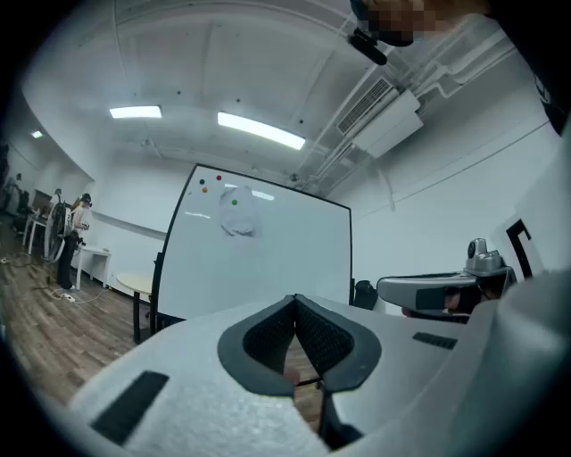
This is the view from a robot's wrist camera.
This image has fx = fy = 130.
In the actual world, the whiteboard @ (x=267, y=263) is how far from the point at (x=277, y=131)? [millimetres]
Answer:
1662 millimeters or so.
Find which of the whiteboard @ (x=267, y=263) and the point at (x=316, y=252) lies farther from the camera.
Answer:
The farther one is the point at (x=316, y=252).
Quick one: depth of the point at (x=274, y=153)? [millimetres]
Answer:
The point at (x=274, y=153) sits about 2431 millimeters away.
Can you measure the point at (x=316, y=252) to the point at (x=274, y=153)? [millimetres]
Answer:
About 2311 millimeters.
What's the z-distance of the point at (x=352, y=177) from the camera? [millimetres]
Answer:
It's roughly 2401 millimeters from the lens.
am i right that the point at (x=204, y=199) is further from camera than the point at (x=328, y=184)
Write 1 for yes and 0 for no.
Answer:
0
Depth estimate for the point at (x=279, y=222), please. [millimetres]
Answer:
Estimated at 824 millimeters.
